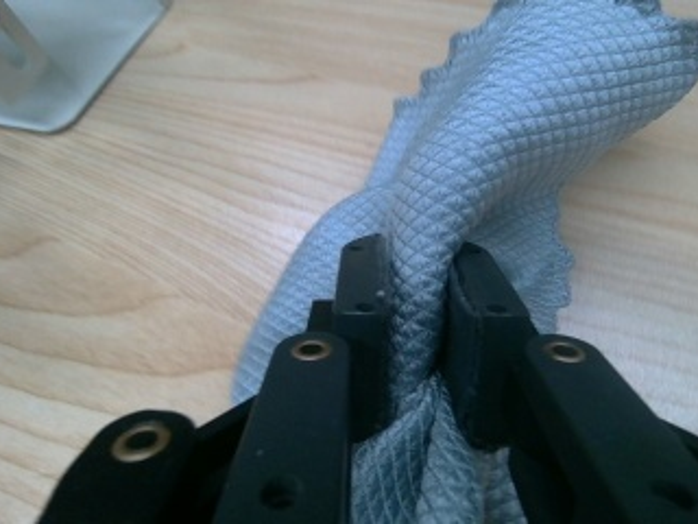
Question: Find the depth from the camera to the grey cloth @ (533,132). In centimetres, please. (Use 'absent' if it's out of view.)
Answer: 9.2

